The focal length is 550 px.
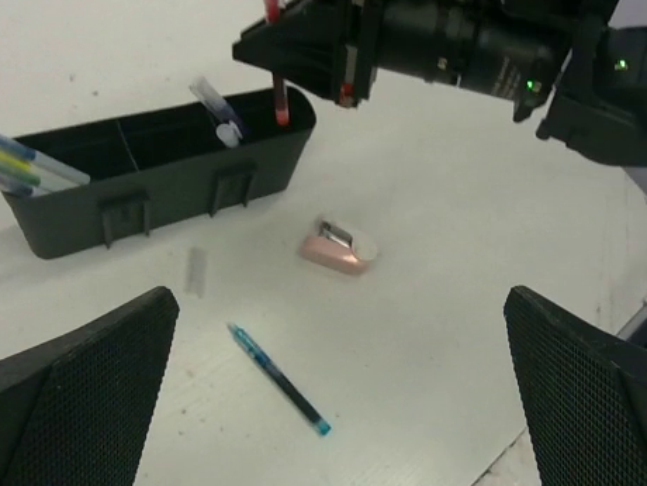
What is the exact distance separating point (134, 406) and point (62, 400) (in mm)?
31

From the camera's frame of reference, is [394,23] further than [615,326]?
No

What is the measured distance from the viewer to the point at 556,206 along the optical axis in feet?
2.08

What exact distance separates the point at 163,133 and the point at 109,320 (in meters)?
0.34

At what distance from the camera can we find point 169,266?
1.573 feet

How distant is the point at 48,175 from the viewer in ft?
1.31

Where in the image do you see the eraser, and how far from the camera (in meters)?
(338, 248), 0.503 meters

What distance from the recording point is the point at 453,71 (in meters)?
0.32

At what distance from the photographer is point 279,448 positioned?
0.43 meters

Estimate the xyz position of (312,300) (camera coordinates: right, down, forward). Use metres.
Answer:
(-0.009, 0.052, 0.499)

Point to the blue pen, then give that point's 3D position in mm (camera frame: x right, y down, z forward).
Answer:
(279, 379), at (-36, 111, 454)

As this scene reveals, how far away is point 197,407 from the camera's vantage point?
0.43 meters

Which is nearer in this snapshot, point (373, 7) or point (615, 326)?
point (373, 7)

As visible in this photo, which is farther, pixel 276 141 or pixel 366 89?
pixel 276 141

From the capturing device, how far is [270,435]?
43.8cm

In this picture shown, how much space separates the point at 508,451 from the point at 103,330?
1.481ft

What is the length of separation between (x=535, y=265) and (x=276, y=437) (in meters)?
0.33

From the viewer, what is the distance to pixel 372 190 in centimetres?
57.2

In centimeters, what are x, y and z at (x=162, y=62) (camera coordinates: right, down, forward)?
(-16.6, -18.6, 57.4)
